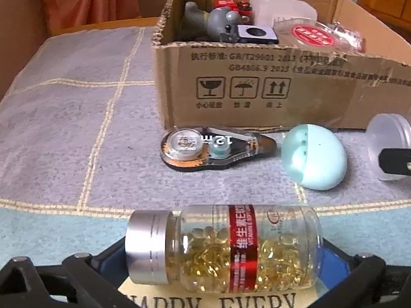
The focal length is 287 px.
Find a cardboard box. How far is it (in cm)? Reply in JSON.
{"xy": [288, 86], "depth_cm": 20.1}
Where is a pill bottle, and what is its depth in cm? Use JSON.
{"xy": [223, 247], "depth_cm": 12.0}
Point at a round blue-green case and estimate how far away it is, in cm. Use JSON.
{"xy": [316, 159], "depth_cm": 19.3}
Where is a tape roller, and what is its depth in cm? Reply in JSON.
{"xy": [212, 147], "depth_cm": 20.7}
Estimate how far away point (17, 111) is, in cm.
22.8
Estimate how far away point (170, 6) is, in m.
0.24
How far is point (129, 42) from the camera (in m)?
0.33
